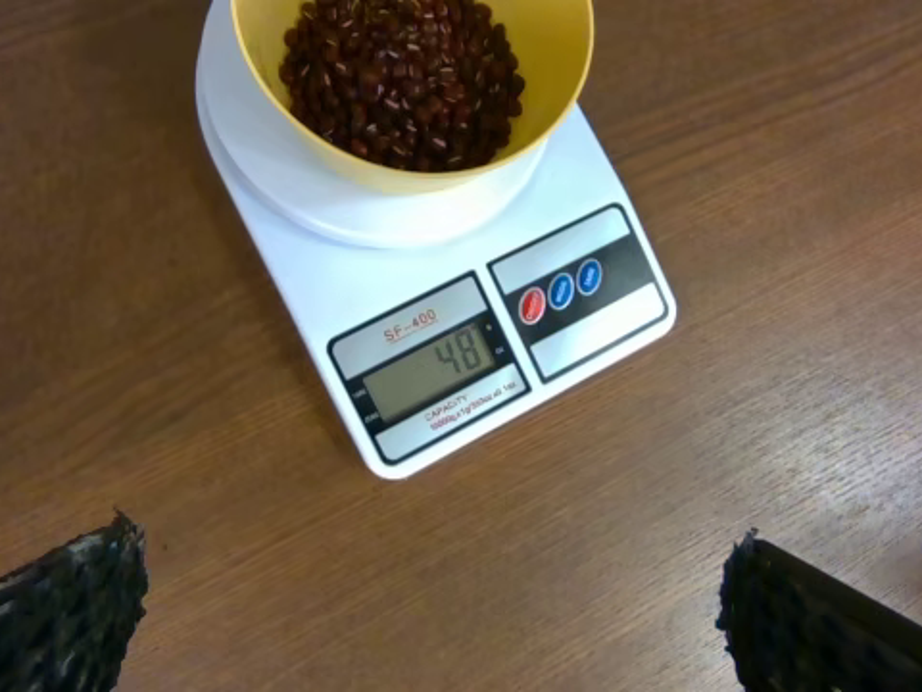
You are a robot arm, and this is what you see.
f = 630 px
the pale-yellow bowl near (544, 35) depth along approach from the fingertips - 19.1 centimeters
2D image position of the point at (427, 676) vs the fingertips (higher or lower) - lower
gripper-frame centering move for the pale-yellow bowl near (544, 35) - 3.8 centimeters right; 7.4 centimeters up
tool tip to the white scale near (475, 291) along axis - 17.0 centimeters
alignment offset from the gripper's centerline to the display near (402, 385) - 1.6 centimeters left; 5.2 centimeters down
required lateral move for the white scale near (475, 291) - right
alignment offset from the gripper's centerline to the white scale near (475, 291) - 1.3 centimeters right; 2.1 centimeters down
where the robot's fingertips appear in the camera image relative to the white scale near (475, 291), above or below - below
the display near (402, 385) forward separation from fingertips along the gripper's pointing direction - 14.7 centimeters
